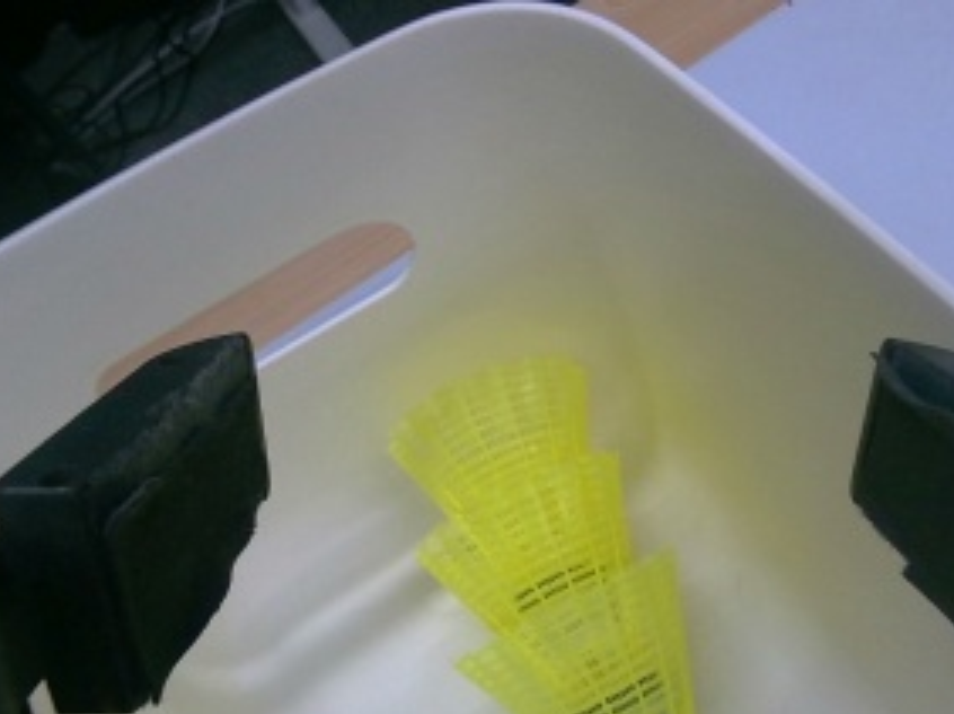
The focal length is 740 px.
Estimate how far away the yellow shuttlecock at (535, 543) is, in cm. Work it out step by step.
Actual span ≈ 3.5 cm
Edges: (503, 484), (563, 594)
Span in pixels = √((563 - 503)² + (594 - 484)²) = 125 px
Distance = focal length × actual span / span in pixels = 740 × 3.5 / 125 = 20.7 cm
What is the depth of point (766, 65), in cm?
31.9
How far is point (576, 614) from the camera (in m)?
0.202
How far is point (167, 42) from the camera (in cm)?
154.2
